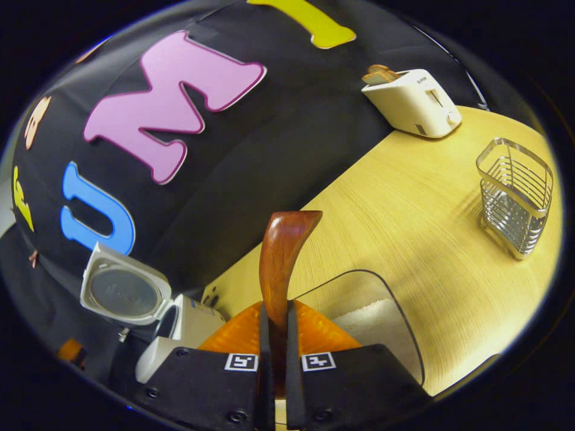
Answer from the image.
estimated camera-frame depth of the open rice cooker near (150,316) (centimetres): 34.0
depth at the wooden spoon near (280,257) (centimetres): 10.4
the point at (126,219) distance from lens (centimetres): 36.7
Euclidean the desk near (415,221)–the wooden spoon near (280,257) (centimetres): 26.0
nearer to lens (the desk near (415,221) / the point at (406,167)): desk near (415,221)
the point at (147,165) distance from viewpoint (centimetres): 32.0
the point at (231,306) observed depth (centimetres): 48.5
